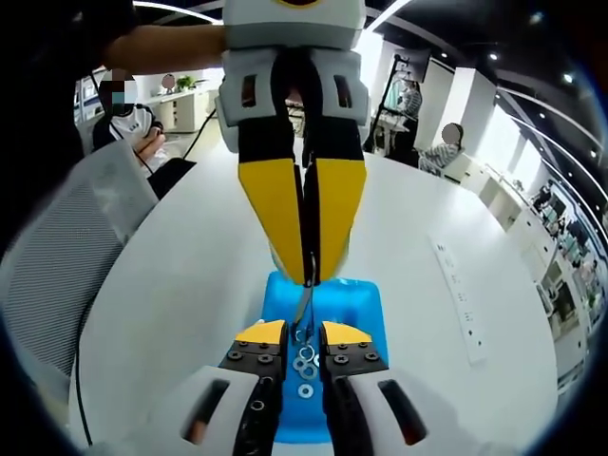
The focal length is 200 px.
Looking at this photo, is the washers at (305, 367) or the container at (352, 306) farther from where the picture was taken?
The container
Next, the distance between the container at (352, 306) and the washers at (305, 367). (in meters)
Approx. 0.095 meters
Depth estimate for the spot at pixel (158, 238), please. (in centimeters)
Approx. 26.2 centimeters
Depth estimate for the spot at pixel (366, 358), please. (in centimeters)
Approx. 6.7 centimeters
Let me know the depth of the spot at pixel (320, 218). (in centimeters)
Approx. 7.2 centimeters
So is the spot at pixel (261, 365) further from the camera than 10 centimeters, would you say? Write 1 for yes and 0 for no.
0
